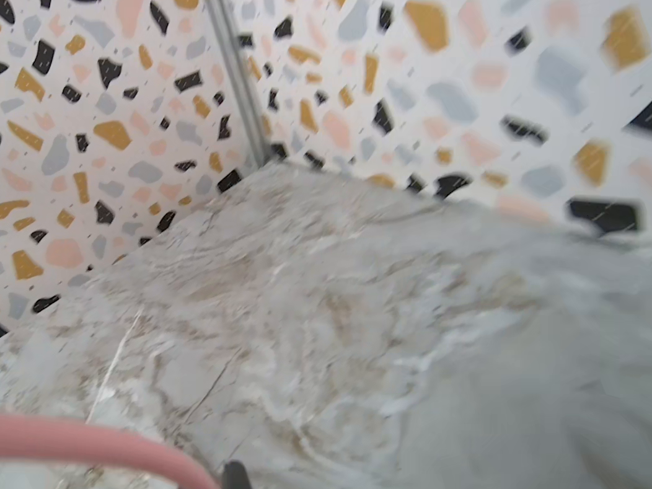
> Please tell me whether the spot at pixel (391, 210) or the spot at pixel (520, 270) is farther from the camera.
the spot at pixel (391, 210)
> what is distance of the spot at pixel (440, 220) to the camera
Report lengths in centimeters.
approximately 52.4 cm
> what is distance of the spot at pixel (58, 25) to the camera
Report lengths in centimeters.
approximately 54.2 cm
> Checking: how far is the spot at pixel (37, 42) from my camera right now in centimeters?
approximately 52.8 cm
